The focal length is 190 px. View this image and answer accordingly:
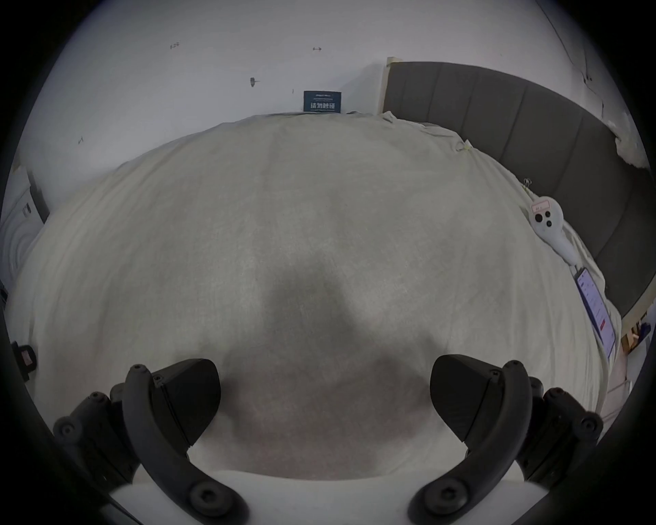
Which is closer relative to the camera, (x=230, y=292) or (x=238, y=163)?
(x=230, y=292)

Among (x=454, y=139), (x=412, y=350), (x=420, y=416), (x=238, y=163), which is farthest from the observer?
(x=454, y=139)

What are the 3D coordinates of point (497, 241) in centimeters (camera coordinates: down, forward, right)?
(-2.2, 15.4, 18.0)

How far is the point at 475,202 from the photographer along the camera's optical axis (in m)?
0.195

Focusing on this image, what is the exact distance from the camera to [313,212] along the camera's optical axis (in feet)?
0.523

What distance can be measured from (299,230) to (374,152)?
0.212 m

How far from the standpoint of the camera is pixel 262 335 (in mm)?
95

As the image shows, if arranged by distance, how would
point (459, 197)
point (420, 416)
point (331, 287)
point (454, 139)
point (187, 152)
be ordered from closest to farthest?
point (420, 416) < point (331, 287) < point (459, 197) < point (187, 152) < point (454, 139)

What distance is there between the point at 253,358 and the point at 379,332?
0.224 ft

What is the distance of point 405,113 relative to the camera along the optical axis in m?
0.560

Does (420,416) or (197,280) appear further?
(197,280)

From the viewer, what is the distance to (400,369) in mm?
87

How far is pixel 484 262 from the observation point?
0.444ft

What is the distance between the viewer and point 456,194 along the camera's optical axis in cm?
20.1

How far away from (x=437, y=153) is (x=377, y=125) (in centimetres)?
23.0

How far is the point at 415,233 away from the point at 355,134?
1.026ft

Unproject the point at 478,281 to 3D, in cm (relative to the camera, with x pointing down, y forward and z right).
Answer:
(1.5, 12.3, 11.8)

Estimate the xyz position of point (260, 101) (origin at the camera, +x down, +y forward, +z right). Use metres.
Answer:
(-0.694, 0.610, -0.289)

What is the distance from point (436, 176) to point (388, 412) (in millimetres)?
277

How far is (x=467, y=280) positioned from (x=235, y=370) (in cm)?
16.4

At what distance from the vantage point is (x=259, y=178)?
197mm

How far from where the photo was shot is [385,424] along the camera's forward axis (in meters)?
0.070
